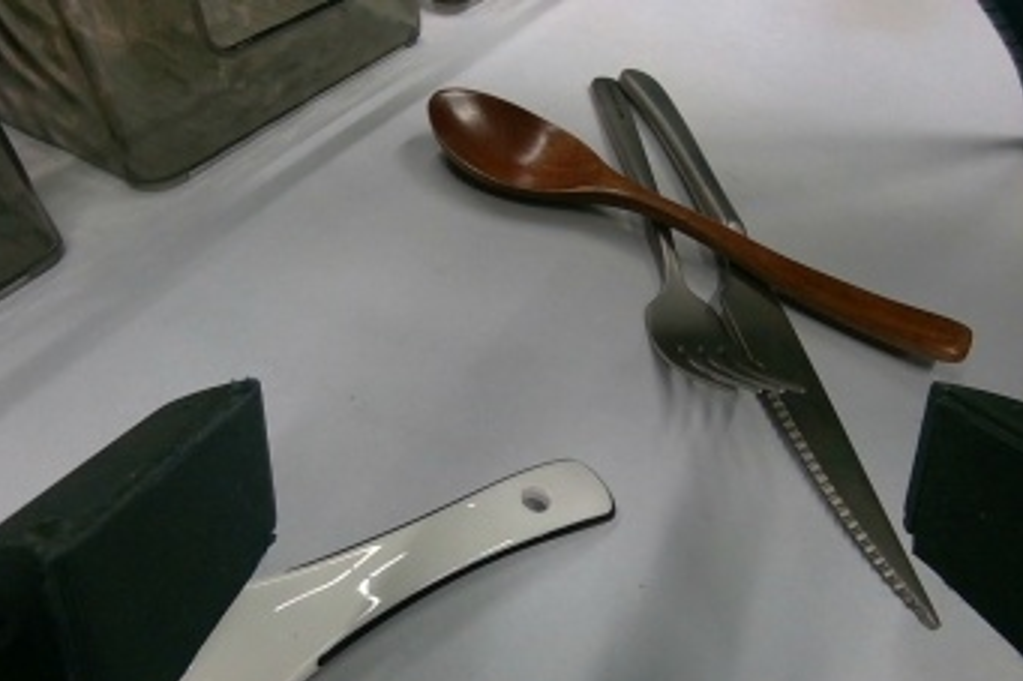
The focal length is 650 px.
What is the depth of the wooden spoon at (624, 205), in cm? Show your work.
True size ≈ 17.6 cm
Endpoints: (429, 110), (943, 362)
Apparent size = sqrt((943 - 429)^2 + (362 - 110)^2) = 572 px
Depth = focal length * true size / apparent size = 650 * 17.6 / 572 = 20.0 cm
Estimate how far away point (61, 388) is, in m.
0.155
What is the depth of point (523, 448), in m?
0.157
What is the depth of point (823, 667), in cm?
13.0
